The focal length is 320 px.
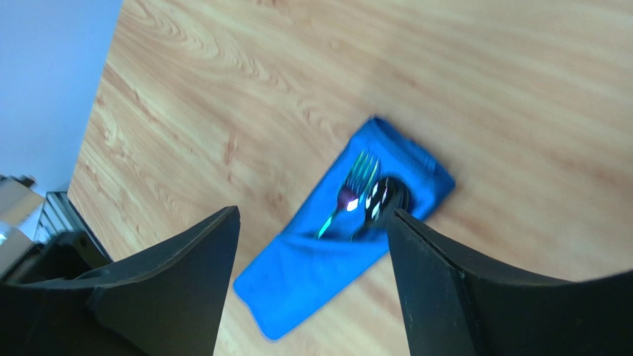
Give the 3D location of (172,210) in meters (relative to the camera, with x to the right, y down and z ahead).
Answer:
(-0.194, 0.047, 0.441)

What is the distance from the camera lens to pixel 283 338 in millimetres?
347

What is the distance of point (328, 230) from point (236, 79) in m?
0.21

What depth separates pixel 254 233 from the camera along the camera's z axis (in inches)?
14.43

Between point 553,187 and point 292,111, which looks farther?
point 292,111

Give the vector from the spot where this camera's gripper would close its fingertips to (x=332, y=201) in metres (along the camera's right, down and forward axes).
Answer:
(0.018, 0.005, 0.140)

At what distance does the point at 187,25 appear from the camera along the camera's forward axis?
1.377 feet

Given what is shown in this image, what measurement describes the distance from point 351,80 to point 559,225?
0.20 meters

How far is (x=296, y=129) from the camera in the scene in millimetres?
334

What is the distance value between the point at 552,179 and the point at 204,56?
38.8cm

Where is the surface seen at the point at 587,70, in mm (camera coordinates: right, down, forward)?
(186, -72, 214)

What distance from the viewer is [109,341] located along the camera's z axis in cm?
6.1

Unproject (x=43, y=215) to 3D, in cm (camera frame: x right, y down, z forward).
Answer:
(-55.4, 8.0, 64.9)

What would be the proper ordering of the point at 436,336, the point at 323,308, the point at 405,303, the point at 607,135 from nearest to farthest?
the point at 436,336
the point at 405,303
the point at 607,135
the point at 323,308

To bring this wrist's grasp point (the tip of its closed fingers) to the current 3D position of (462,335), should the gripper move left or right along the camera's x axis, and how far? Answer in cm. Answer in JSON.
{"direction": "right", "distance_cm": 3.6}

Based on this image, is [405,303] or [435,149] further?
[435,149]

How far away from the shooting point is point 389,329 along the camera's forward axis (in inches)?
11.28

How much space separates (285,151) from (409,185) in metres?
0.15

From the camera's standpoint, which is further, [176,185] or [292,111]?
[176,185]

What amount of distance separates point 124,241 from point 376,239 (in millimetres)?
427

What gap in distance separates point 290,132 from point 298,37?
0.326 ft

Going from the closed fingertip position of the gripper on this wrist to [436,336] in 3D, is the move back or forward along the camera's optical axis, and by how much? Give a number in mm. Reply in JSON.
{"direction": "back", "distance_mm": 60}

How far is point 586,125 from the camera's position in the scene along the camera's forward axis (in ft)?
0.70

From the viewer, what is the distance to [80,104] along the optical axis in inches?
22.69

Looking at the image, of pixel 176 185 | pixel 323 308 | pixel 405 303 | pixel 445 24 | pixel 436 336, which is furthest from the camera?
pixel 176 185

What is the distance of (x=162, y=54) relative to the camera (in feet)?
1.47

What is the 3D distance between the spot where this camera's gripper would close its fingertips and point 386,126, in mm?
152
